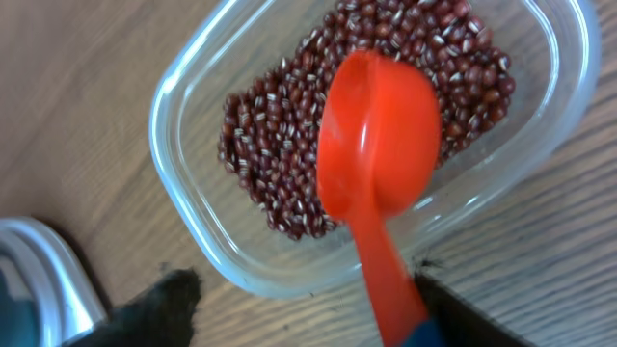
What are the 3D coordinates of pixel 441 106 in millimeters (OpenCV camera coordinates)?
(58, -28, 134)

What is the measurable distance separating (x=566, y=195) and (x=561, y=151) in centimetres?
2.1

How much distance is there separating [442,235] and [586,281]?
66mm

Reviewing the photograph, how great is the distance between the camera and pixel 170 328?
0.076 metres

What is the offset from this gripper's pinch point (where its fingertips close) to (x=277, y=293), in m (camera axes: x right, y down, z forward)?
(-0.011, 0.014, 0.030)

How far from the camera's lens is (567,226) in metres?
0.150

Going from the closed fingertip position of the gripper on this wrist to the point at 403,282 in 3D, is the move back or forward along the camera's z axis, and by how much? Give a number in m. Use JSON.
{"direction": "back", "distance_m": 0.026}

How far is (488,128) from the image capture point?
13.0 centimetres

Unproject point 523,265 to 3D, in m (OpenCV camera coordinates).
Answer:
(0.111, 0.048, 0.158)

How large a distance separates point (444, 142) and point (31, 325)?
0.308 m

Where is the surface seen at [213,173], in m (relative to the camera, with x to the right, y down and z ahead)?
(-0.065, 0.001, 0.221)

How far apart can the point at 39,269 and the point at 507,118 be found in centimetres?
34.3

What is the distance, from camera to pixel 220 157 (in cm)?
16.7

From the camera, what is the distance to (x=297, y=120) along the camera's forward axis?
0.167 m

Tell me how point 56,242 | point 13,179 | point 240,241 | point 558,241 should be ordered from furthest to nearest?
point 13,179 > point 56,242 > point 240,241 > point 558,241

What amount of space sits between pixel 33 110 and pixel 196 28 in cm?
19.5

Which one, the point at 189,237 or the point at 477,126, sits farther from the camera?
the point at 189,237

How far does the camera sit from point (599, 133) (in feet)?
0.471

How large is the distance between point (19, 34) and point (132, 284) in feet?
0.836

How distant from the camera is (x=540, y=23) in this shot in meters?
0.148

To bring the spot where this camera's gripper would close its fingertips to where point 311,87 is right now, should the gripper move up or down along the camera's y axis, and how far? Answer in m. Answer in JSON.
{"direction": "up", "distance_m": 0.078}

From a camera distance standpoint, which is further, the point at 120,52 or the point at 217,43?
the point at 120,52

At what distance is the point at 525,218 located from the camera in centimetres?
15.6

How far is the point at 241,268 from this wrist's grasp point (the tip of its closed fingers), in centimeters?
4.7

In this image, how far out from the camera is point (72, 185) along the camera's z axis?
277 millimetres

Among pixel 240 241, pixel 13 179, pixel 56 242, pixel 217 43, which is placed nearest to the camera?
pixel 217 43

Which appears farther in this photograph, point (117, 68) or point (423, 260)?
point (117, 68)
